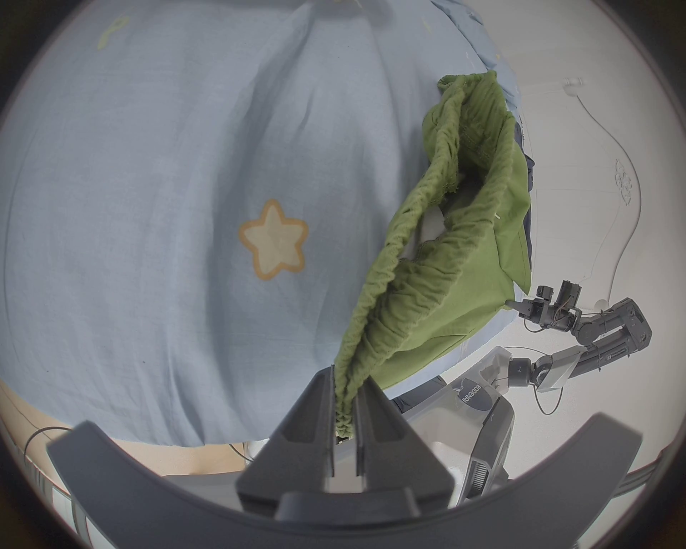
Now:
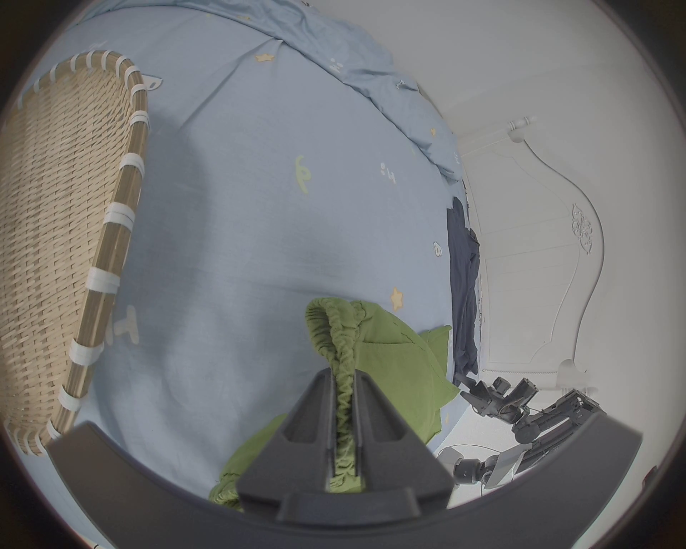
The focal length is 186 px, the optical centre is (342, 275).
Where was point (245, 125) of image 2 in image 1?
out of view
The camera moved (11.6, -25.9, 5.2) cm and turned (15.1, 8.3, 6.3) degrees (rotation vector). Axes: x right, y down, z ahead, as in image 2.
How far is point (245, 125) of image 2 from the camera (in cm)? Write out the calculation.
In image 1: out of view, so can't triangulate
Estimated depth ≈ 15.5 cm
